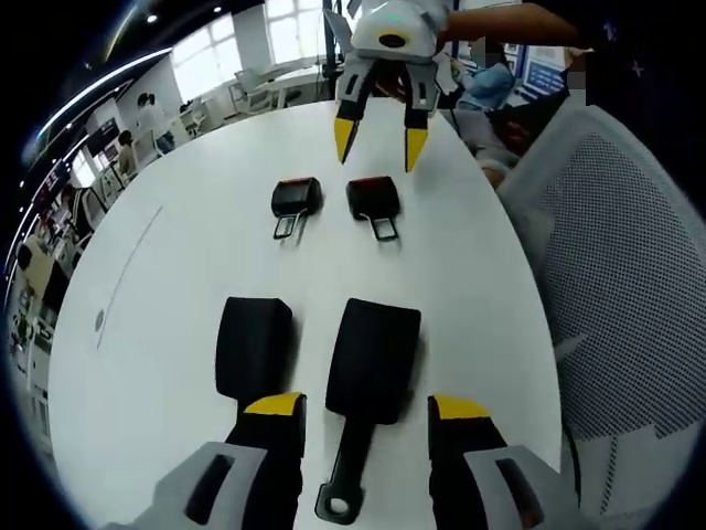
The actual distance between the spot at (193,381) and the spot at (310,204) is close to 21cm.
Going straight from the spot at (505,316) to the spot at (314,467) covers 19cm.
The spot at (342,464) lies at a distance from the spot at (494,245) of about 23cm.
